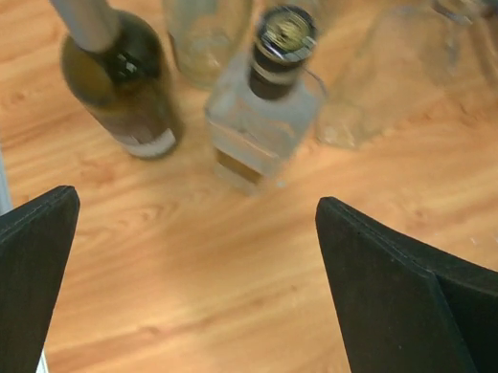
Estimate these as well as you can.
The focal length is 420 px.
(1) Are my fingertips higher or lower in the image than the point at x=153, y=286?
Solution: higher
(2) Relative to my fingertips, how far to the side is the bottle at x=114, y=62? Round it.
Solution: left 5 cm
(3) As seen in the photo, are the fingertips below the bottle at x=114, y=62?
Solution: yes
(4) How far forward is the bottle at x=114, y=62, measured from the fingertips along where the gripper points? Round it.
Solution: around 13 cm
